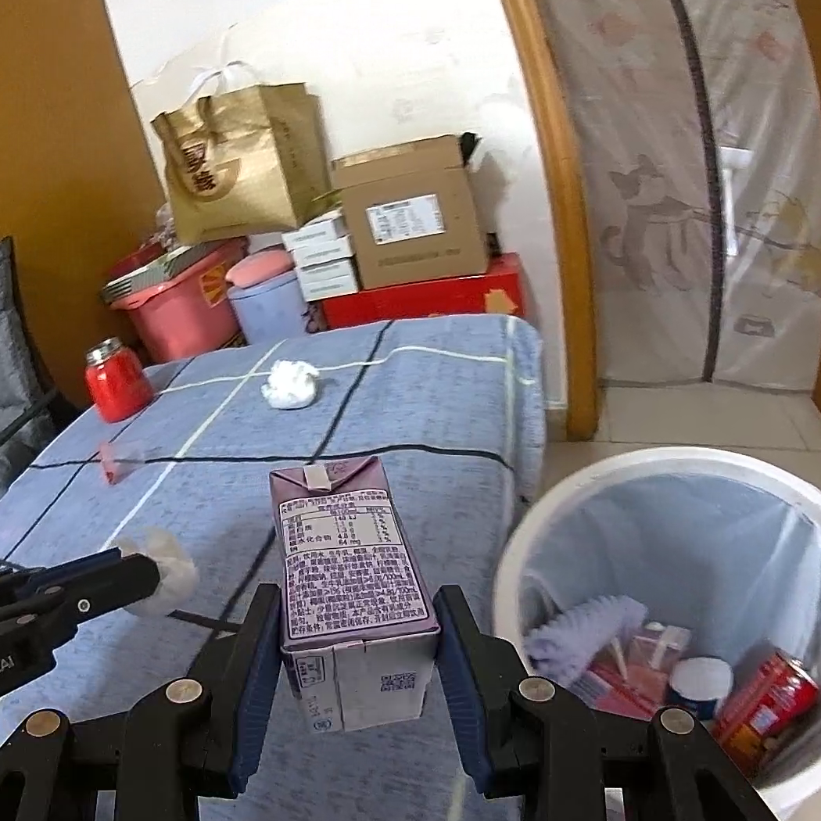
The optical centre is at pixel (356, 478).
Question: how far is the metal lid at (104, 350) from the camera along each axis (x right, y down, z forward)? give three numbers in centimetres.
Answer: (-33.4, -17.3, 56.9)

